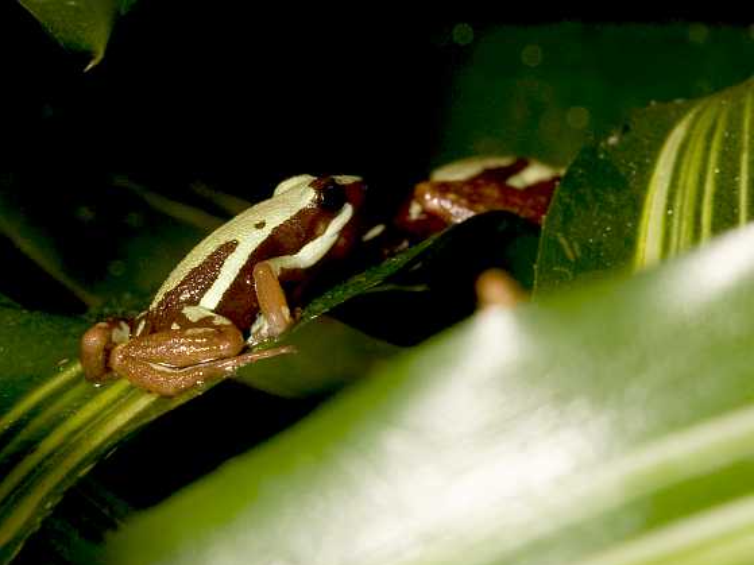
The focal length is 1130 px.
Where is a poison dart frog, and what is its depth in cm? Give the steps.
Position in the image: (228, 291)
Opposite edges: (93, 380), (363, 184)
Size in the image = √((363 − 93)² + (380 − 184)²) = 334 px
Real size ≈ 2.2 cm
Distance from the camera = focal length × real size ÷ size in the image = 1130 × 2.2 ÷ 334 = 7.4 cm
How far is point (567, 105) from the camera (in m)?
0.086
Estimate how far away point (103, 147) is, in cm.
7.4
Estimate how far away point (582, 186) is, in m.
0.058
